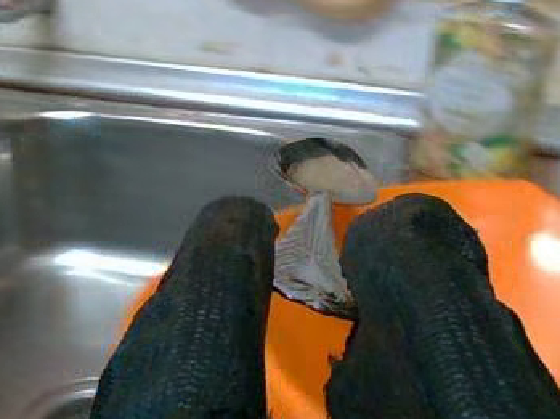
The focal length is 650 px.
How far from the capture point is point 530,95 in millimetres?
427

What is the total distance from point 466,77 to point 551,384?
39.6cm

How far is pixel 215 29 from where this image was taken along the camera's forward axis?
1.943ft

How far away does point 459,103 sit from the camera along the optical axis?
442mm

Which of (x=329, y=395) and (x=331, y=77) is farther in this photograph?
(x=331, y=77)

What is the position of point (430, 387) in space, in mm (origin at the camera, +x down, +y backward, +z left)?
(17, -65, -15)

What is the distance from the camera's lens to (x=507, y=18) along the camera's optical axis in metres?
0.414

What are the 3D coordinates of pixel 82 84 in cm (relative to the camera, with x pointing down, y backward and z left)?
(-11.9, -60.3, 18.9)

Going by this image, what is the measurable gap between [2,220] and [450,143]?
1.259 ft

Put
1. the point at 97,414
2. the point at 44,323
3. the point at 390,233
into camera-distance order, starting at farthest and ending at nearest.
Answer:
the point at 44,323 → the point at 390,233 → the point at 97,414

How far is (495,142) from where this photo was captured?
44.0 cm

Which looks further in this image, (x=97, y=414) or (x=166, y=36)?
(x=166, y=36)

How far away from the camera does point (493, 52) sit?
41.9 centimetres

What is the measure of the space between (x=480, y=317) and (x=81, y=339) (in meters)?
0.497

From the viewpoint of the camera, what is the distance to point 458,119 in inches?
17.57

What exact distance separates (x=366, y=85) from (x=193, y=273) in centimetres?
52.3

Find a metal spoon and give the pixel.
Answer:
(323,170)

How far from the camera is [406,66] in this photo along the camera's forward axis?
0.565 metres
